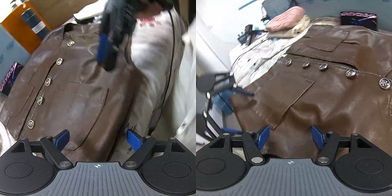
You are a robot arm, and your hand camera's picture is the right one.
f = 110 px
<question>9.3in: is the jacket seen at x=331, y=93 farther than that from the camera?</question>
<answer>No.</answer>
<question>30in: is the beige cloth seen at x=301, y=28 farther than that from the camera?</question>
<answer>No.</answer>
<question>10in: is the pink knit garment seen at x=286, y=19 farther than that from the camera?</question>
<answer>Yes.</answer>
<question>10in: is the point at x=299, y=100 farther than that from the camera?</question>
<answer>No.</answer>
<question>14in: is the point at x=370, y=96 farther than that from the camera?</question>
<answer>No.</answer>
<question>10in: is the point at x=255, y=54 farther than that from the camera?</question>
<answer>Yes.</answer>
